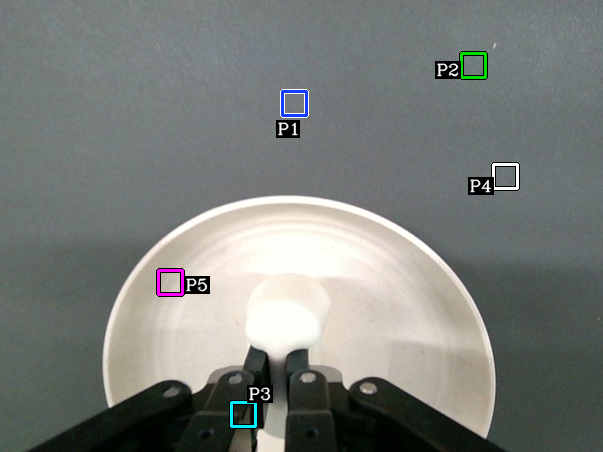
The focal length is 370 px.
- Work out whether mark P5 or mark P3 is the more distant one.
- I think mark P5.
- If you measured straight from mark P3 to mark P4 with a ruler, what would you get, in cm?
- Estimated: 15.8 cm.
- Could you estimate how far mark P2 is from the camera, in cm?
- It's 16.9 cm away.
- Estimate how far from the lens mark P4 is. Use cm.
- That's 17.7 cm.
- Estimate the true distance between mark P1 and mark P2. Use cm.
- approx 8.6 cm
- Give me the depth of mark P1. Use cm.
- I'd say 18.1 cm.
